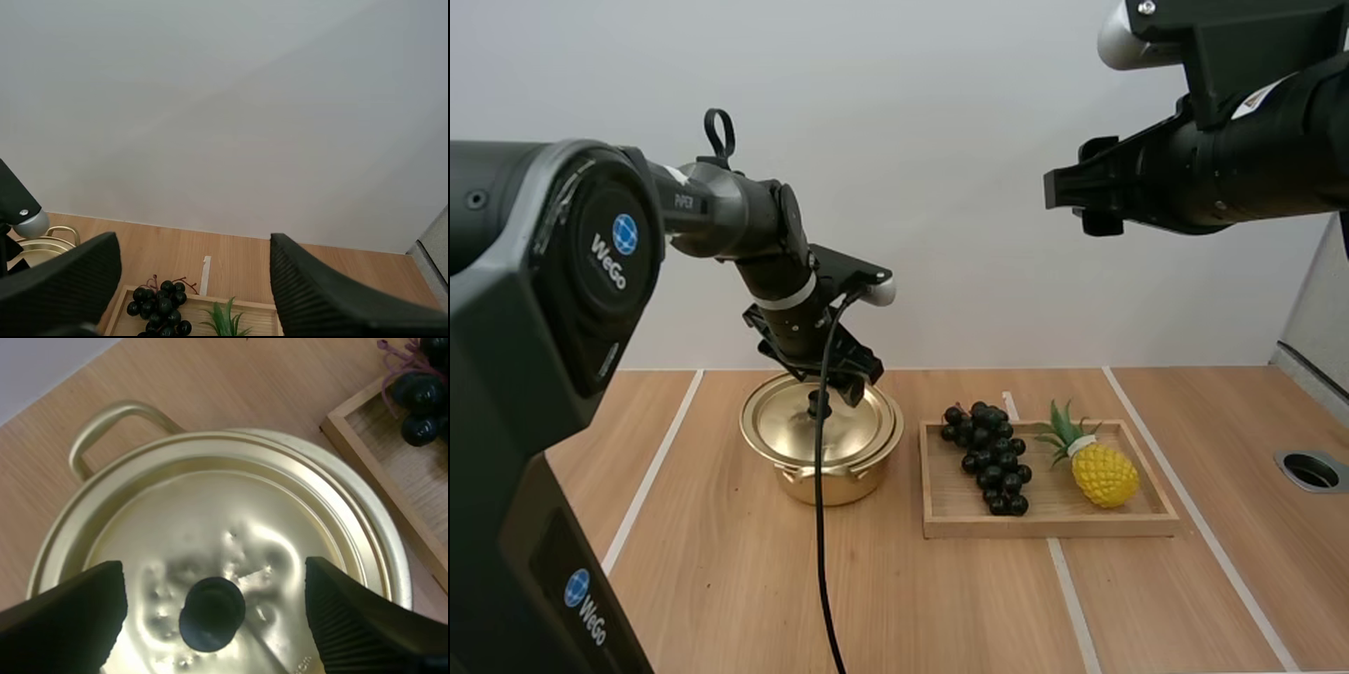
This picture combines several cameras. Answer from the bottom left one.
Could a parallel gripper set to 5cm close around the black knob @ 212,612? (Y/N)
Y
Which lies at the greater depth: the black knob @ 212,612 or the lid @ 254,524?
the lid
